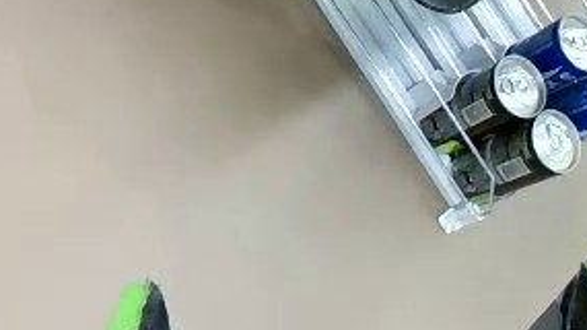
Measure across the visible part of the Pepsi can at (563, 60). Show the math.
True span ≈ 4.9 cm
Edge pixels: (545, 26), (574, 79)
Span in the image = sqrt((574 - 545)^2 + (79 - 26)^2) = 60 px
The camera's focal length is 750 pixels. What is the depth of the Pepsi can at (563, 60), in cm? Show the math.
Depth = focal length * true span / span in the image = 750 * 4.9 / 60 = 61.3 cm
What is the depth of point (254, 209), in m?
0.579
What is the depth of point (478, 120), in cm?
58.3
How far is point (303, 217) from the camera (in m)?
0.595
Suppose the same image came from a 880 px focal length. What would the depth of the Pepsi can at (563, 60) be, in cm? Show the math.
Depth = focal length * true span / span in the image = 880 * 4.9 / 60 = 71.9 cm
